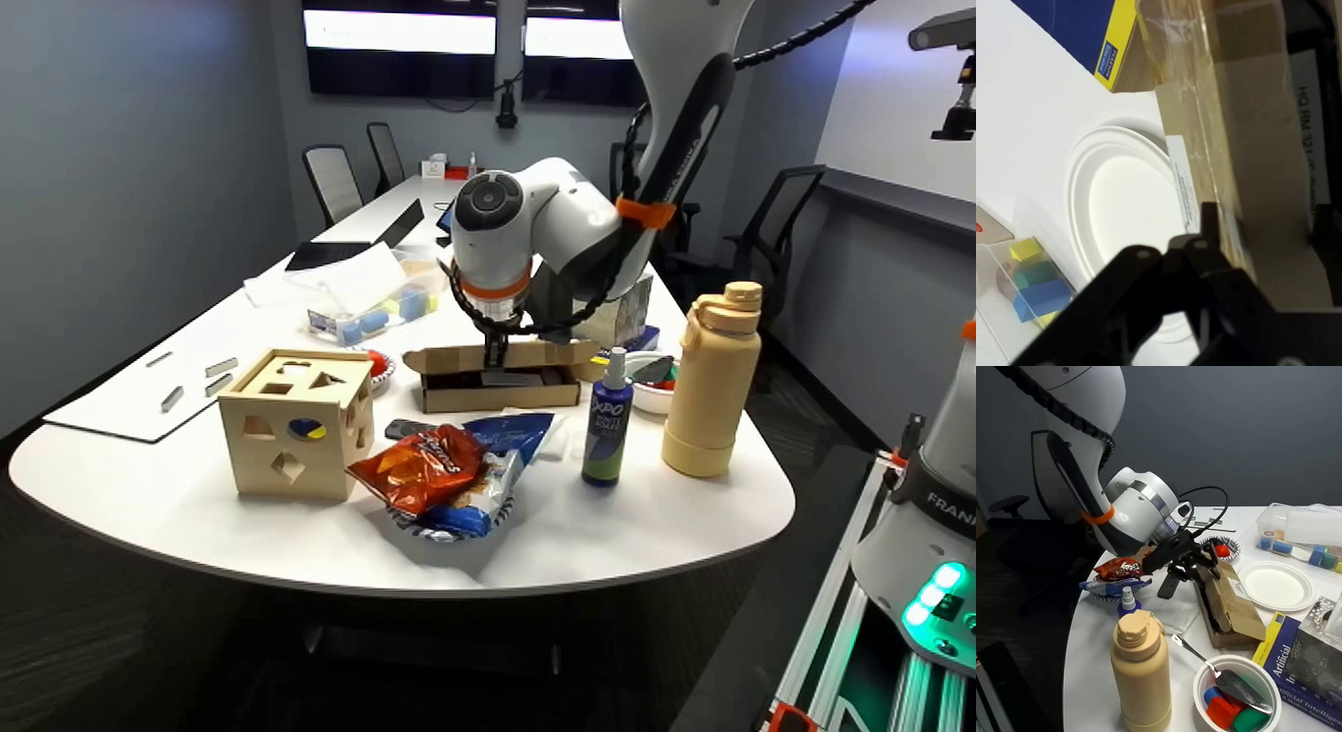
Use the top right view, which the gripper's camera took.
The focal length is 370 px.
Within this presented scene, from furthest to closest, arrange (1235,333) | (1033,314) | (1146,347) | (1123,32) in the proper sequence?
(1033,314) > (1146,347) > (1123,32) > (1235,333)

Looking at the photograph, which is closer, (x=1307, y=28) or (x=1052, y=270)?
(x=1307, y=28)

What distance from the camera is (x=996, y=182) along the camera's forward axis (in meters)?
0.62

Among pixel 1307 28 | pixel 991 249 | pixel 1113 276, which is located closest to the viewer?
pixel 1113 276

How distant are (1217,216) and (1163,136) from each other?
0.609 ft

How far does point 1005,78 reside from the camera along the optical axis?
1.645 ft

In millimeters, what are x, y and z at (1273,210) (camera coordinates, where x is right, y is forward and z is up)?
(46, 148, -11)

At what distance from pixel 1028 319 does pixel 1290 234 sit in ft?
1.34

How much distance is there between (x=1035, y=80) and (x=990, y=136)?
0.17 meters

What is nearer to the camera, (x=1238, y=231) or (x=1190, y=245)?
(x=1190, y=245)

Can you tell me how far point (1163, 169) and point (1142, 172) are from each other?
45mm

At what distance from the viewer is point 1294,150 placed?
0.464ft

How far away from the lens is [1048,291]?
50.4 cm

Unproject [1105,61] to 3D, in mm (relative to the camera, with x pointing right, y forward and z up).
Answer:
(-41, 290, 93)

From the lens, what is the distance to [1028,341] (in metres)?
0.45

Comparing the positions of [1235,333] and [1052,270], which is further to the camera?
[1052,270]

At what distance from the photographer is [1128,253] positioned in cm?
11.9

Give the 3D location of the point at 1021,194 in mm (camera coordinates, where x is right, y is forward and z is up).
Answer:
(-196, 561, -17)

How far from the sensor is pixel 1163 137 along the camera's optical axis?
12.74 inches

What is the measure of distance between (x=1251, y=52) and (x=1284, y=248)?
0.08 m

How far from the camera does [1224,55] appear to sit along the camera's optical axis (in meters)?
0.13

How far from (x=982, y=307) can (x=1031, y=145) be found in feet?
0.66

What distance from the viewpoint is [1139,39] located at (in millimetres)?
271
